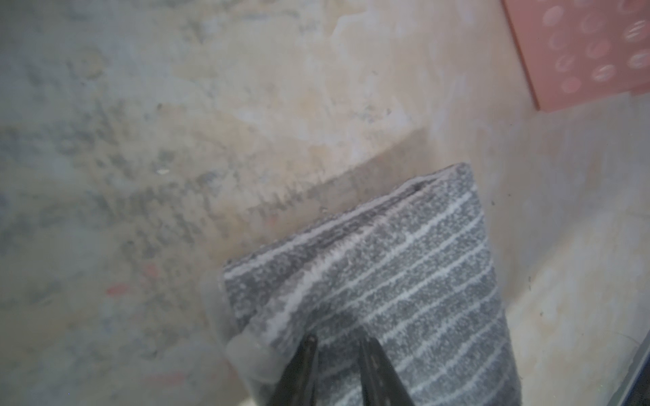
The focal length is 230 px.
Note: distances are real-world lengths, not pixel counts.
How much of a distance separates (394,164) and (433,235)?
4.0 cm

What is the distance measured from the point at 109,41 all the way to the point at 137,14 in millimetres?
12

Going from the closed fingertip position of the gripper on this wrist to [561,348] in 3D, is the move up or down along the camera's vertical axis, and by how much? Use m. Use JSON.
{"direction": "down", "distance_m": 0.066}

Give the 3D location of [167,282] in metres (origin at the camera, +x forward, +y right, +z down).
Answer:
(0.080, -0.057, 0.024)

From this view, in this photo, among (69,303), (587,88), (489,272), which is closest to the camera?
(69,303)

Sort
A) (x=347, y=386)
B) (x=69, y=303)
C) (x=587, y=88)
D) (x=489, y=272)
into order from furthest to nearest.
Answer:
1. (x=587, y=88)
2. (x=489, y=272)
3. (x=347, y=386)
4. (x=69, y=303)

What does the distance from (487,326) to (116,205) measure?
0.540ft

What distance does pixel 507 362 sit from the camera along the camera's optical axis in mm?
121

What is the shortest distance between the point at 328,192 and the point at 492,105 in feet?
0.436

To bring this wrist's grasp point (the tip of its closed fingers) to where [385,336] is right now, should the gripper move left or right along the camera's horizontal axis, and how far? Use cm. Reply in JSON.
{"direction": "right", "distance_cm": 2.3}

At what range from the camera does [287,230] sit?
0.097 m

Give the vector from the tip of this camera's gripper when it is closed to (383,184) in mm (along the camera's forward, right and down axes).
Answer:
(21, 28, -63)

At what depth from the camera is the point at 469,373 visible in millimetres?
111

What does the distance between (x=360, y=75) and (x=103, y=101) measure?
99mm

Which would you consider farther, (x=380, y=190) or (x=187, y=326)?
(x=380, y=190)

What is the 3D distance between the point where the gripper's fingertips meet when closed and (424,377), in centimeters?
4.7

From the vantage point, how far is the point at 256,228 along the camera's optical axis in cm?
9.2

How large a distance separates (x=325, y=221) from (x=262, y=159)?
35mm

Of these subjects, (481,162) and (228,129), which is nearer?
(228,129)

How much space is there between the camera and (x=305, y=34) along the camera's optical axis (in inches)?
3.89

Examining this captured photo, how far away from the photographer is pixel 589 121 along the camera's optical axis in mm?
212

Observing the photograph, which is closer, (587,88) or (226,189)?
(226,189)

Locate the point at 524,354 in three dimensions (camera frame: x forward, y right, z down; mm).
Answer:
(178, 153, 106)

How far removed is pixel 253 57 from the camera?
0.090 m

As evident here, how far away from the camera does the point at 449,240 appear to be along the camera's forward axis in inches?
4.10

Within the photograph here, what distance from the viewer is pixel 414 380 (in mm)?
100

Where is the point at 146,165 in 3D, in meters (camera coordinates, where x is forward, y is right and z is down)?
(0.077, -0.062, -0.014)
